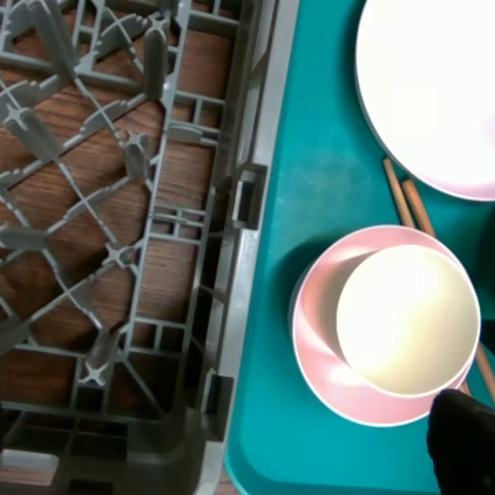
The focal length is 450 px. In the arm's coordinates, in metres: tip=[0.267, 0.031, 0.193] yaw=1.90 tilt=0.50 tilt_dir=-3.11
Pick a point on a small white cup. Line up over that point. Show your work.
Small white cup: pixel (409, 310)
Where the gripper would land: (168, 308)
Offset right in the picture ≈ 0.117 m
Offset up in the picture ≈ 0.006 m
Picture right, in the arm's axes = (cos(yaw), sin(yaw)) = (cos(1.90), sin(1.90)) = (-0.323, 0.946)
Picture up, in the arm's axes = (-sin(yaw), cos(yaw)) = (-0.946, -0.323)
Move = offset right * picture right + offset up * picture up = 0.117 * (-0.323, 0.946) + 0.006 * (-0.946, -0.323) = (-0.043, 0.109) m
Target = tip + move = (0.267, 0.031) + (-0.043, 0.109) = (0.224, 0.140) m
Distance to move = sqrt((-0.043)^2 + 0.109^2) = 0.117 m
Lined up before the move (within 0.02 m)? 0.117 >= 0.02, so no
